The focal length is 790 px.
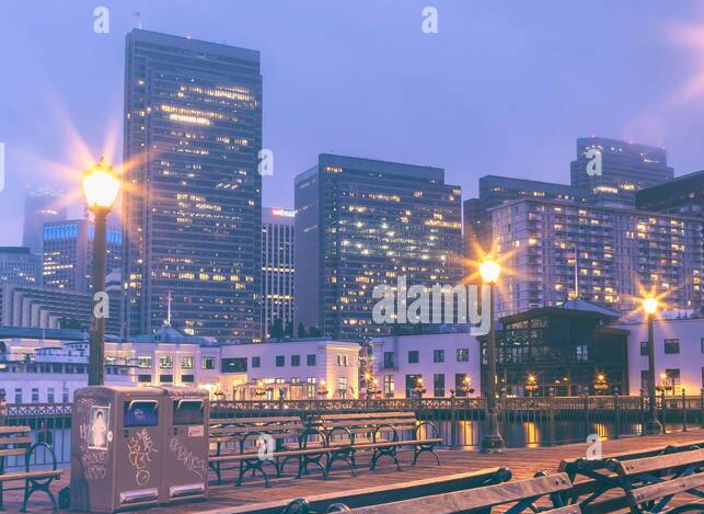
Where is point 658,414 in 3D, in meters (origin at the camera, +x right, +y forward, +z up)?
(12.16, 29.94, -6.22)

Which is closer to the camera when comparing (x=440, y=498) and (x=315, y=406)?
(x=440, y=498)

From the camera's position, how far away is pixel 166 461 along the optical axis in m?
11.1

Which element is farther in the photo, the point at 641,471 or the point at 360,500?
the point at 641,471

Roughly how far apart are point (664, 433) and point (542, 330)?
1780 inches

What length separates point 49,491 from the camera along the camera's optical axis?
1102 cm

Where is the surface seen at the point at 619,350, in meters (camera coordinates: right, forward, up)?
(24.35, 69.77, -8.44)

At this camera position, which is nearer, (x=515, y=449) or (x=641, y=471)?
(x=641, y=471)

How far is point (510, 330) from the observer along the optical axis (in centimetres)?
7652

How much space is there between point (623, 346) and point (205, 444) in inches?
2548

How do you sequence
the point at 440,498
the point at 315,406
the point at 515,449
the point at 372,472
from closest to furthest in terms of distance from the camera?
the point at 440,498 < the point at 372,472 < the point at 515,449 < the point at 315,406

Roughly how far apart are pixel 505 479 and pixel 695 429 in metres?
28.5

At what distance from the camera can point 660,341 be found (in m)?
68.6

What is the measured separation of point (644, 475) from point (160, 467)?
7227 millimetres

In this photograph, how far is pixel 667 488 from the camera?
5.11m

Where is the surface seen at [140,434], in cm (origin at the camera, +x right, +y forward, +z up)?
(-282, 1076, -240)

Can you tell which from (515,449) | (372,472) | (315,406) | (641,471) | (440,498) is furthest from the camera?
(315,406)

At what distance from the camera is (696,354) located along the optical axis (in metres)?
65.5

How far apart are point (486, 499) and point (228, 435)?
11.0m

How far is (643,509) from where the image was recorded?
520cm

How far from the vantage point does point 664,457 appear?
5694 mm

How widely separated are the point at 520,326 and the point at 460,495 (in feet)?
240

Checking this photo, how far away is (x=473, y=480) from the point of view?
15.0 feet
